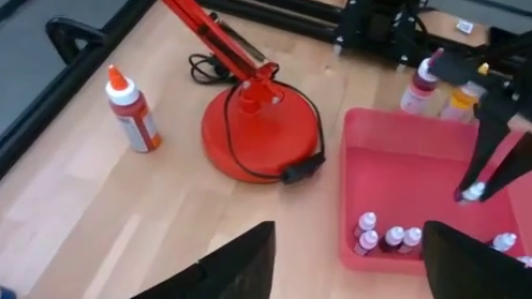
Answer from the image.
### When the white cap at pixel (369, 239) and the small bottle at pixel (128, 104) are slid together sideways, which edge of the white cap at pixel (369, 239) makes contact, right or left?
left

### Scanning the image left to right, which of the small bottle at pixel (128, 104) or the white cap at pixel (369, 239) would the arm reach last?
the white cap

